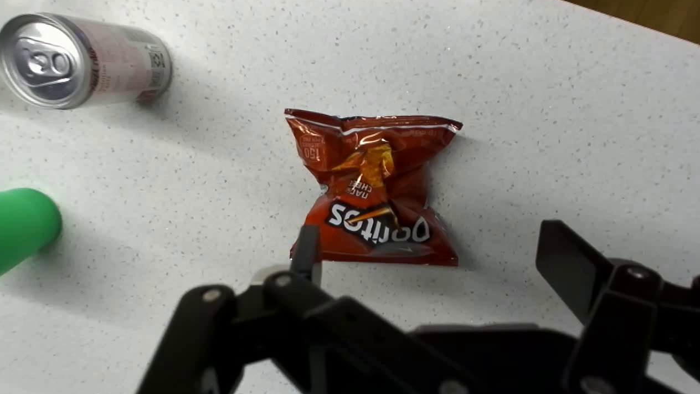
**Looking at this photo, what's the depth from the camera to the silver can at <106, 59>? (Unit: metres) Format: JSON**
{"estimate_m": 0.255}

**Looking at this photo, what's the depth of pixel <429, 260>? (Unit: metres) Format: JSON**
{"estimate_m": 0.327}

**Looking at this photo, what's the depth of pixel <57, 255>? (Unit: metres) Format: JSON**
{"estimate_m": 0.398}

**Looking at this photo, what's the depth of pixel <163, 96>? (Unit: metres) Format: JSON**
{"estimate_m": 0.345}

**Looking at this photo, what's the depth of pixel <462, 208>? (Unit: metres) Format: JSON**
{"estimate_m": 0.354}

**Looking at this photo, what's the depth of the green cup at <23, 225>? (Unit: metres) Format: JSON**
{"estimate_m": 0.344}

